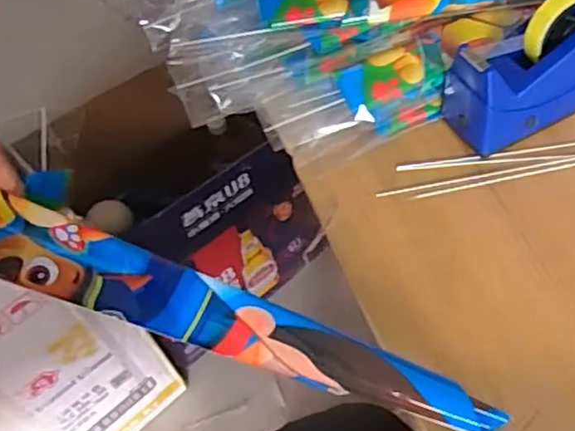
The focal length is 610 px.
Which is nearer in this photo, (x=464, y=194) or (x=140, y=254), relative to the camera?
(x=140, y=254)

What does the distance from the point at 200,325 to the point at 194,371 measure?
66.6 centimetres

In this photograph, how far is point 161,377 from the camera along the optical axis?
3.158 feet

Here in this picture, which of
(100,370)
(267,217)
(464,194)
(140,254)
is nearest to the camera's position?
(140,254)

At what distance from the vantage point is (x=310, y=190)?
0.56 metres

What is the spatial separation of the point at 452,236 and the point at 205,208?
43.3 cm

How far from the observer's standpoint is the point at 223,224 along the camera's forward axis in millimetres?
900

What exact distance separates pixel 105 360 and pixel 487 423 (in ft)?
1.88

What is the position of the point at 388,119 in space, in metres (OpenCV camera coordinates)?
(0.099, -0.093, 0.569)

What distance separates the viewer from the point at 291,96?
58.8 cm

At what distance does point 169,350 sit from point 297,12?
0.59m

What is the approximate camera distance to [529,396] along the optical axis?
41.2cm

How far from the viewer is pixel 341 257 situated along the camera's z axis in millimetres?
522

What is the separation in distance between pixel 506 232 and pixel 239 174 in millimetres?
451

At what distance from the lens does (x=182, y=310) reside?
1.357ft

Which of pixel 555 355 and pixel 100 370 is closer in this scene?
pixel 555 355

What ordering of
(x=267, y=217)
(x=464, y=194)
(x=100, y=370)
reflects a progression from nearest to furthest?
(x=464, y=194)
(x=100, y=370)
(x=267, y=217)

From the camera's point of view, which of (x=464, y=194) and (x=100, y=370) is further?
(x=100, y=370)

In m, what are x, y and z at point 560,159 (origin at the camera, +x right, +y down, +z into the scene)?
(0.257, -0.053, 0.531)

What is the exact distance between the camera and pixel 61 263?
428mm

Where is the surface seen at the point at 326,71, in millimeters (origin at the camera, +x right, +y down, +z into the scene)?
(40, -139, 573)

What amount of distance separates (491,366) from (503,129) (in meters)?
0.22

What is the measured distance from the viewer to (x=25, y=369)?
0.77m
